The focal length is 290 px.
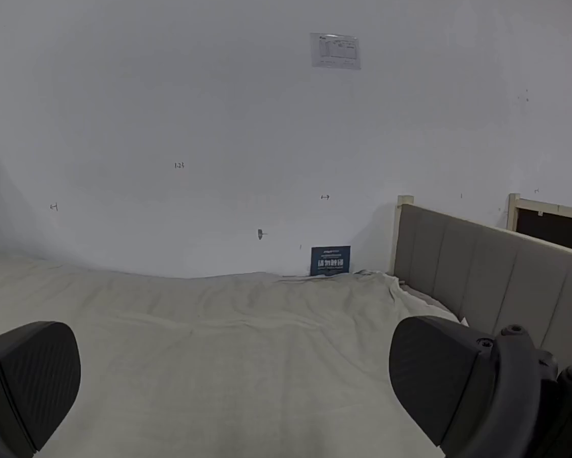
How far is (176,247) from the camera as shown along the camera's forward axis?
45.82 inches

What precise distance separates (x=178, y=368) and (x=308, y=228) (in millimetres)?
790

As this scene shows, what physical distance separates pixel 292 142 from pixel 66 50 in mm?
1162

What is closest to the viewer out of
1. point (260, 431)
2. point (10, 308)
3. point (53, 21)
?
point (260, 431)

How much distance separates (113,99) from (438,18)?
1658 millimetres

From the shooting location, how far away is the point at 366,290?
40.66 inches

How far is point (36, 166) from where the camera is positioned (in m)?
0.989

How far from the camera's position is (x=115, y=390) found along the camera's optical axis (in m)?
0.475

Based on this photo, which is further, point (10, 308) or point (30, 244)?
point (30, 244)

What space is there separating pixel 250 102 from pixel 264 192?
0.374 meters

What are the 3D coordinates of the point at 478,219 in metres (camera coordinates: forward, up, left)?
(1.362, 0.008, -1.040)

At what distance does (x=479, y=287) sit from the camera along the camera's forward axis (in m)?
0.672

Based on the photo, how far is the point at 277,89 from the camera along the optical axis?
108.5cm

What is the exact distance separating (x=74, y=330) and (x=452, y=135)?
169.3cm

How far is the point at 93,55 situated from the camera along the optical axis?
920mm

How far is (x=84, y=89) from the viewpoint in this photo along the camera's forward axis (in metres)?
0.953

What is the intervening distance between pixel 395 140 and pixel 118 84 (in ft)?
4.104

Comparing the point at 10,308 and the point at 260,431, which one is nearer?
the point at 260,431

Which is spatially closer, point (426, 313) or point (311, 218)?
point (426, 313)

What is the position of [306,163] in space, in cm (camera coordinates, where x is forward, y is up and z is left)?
(116.9, 26.8, -8.7)

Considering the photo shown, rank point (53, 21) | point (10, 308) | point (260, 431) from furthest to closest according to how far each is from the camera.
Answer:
point (53, 21) → point (10, 308) → point (260, 431)

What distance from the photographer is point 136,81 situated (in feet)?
3.238

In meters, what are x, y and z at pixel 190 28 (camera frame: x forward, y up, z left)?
(0.967, 0.844, 0.384)
